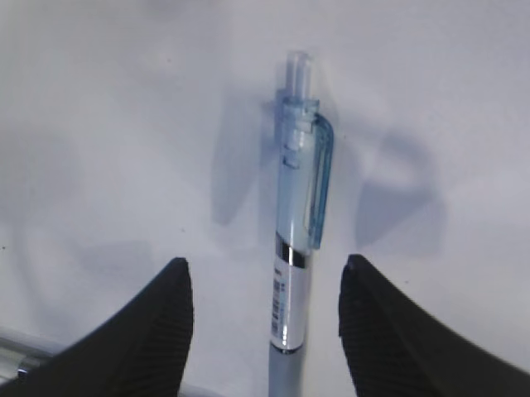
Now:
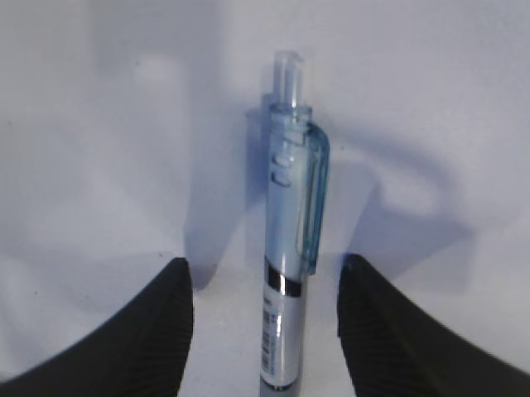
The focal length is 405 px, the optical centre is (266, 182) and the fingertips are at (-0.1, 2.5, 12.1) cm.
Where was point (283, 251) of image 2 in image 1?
[292, 225]
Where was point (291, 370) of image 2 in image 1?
[298, 335]
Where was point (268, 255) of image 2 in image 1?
[279, 229]
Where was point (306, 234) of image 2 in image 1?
[313, 212]
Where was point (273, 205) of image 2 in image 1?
[284, 185]
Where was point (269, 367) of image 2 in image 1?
[278, 332]
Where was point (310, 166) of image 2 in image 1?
[316, 151]
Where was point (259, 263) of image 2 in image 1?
[270, 238]
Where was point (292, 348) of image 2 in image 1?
[299, 315]
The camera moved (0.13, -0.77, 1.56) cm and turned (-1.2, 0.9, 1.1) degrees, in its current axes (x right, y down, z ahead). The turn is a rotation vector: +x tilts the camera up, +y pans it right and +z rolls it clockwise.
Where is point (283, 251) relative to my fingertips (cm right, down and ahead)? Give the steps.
Same point in image 1: (292, 225)
Lens distortion: small
Without the rotation = (292, 225) rotated by (1.2, -0.9, -1.1) degrees = (286, 216)
Parallax in y = 216 - 251 = -35 px
Pixels from centre = 216 - 182 = 34 px
Depth = (focal length * move down - pixels from centre * move ahead) / parallax = (405 * (-0.77) - 34 * 1.56) / (-35) = (-311.85 - 53.04) / (-35) = -364.89 / (-35) = 10.4 cm
Right of the camera = (x - centre x) * depth / focal length = (283 - 266) * 10.4 / 405 = 0.4 cm
Down from the camera = (y - centre y) * depth / focal length = (251 - 182) * 10.4 / 405 = 1.8 cm
From the fingertips = (right, down, depth) - fingertips = (0.4, 1.8, 10.4) - (-0.1, 2.5, 12.1) = (0.5, -0.7, -1.7) cm
Between the fingers? maybe
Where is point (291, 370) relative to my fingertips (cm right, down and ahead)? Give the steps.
Same point in image 1: (298, 335)
Lens distortion: small
Without the rotation = (298, 335) rotated by (1.2, -0.9, -1.1) degrees = (294, 325)
Parallax in y = 325 - 370 = -45 px
Pixels from centre = 325 - 182 = 143 px
Depth = (focal length * move down - pixels from centre * move ahead) / parallax = (405 * (-0.77) - 143 * 1.56) / (-45) = (-311.85 - 223.08) / (-45) = -534.93 / (-45) = 11.9 cm
Right of the camera = (x - centre x) * depth / focal length = (291 - 266) * 11.9 / 405 = 0.7 cm
Down from the camera = (y - centre y) * depth / focal length = (370 - 182) * 11.9 / 405 = 5.5 cm
From the fingertips = (right, down, depth) - fingertips = (0.7, 5.5, 11.9) - (-0.1, 2.5, 12.1) = (0.8, 3.0, -0.2) cm
Between the fingers? no
